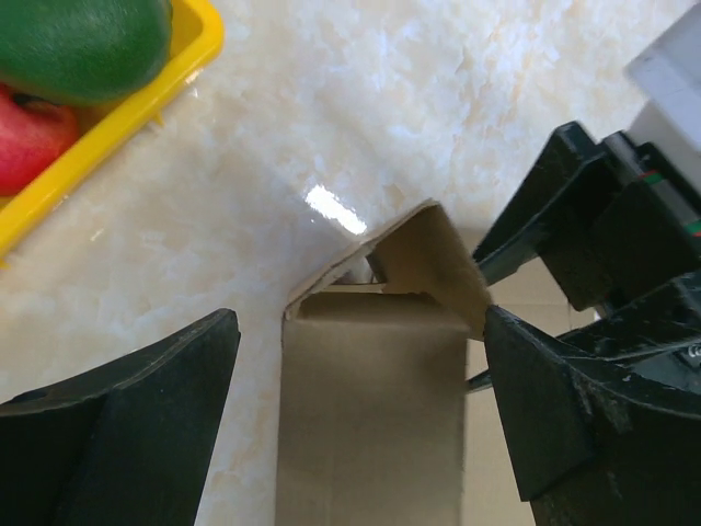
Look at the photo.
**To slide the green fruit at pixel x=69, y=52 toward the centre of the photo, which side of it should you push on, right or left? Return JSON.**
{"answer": "left"}

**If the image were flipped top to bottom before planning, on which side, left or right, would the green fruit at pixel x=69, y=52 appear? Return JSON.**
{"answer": "left"}

